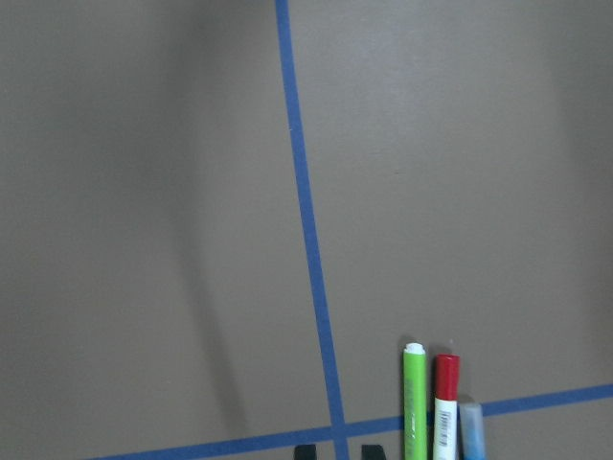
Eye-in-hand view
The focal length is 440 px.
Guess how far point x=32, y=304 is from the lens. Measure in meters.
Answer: Approximately 0.334 meters.
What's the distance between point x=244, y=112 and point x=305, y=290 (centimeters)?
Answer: Approximately 15.0 centimeters.
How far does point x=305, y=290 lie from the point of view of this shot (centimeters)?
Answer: Approximately 34.6 centimeters.
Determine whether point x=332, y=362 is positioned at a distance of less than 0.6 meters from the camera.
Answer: Yes.
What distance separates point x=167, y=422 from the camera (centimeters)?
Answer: Approximately 33.1 centimeters.
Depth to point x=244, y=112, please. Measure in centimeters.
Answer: Approximately 35.7 centimeters.
